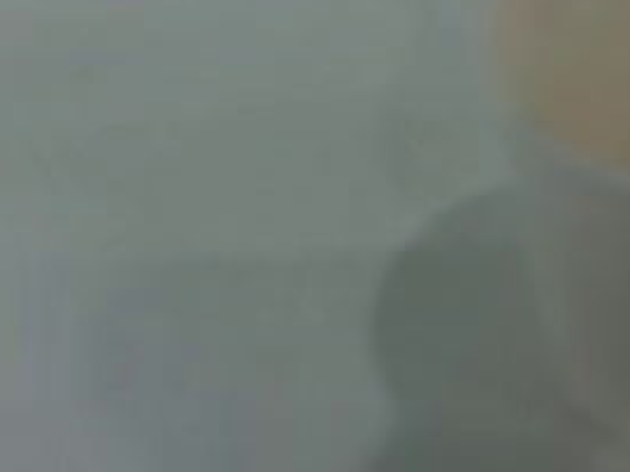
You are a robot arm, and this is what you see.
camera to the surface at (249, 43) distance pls I'd estimate 13.4 inches.
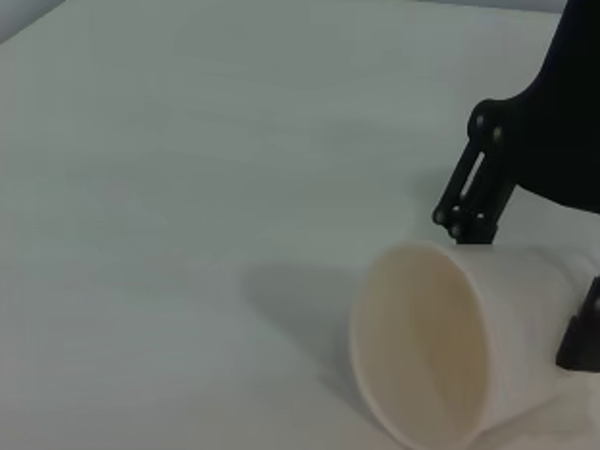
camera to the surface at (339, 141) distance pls I'd estimate 26.7 inches.
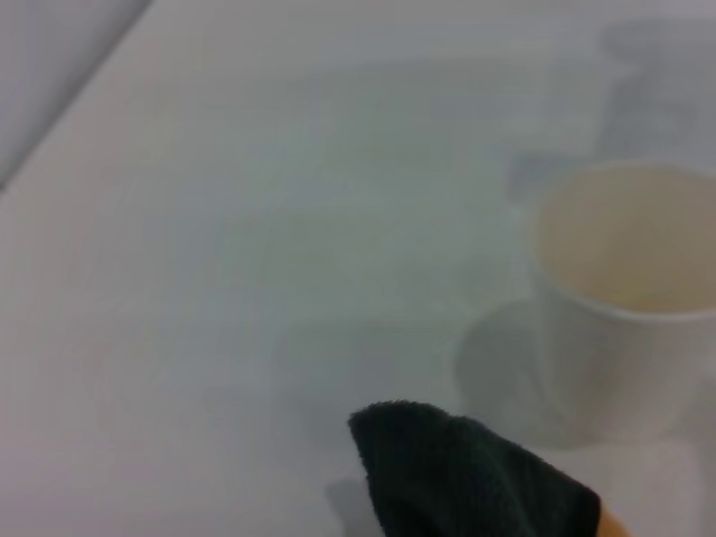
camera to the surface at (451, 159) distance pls I'd estimate 15.2 inches.
